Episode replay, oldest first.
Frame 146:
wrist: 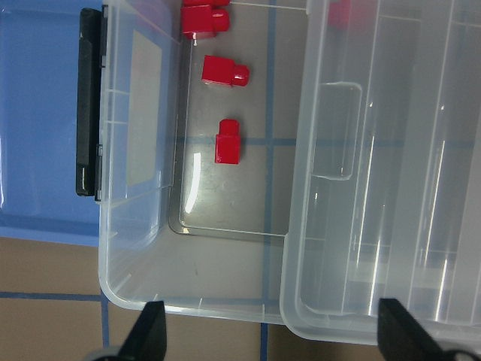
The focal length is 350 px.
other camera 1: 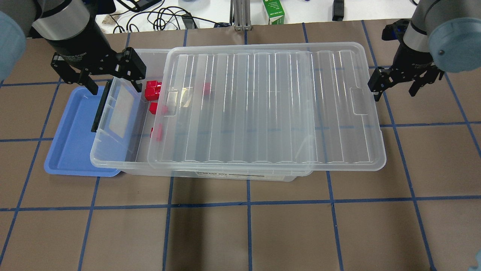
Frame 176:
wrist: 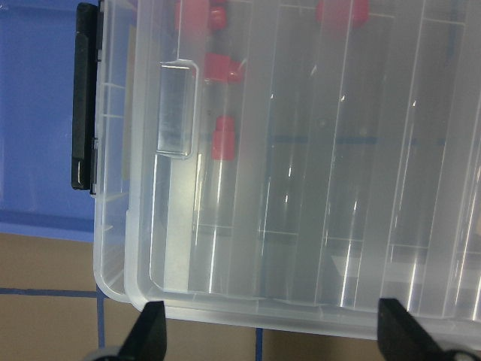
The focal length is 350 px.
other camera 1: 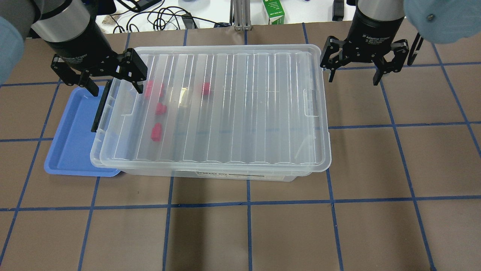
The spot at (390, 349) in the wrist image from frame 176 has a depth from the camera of 0.13 metres.
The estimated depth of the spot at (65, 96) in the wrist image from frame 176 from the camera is 0.47 metres.
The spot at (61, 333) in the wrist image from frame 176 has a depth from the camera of 0.52 metres.
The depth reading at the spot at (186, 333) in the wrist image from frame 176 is 0.52 metres.
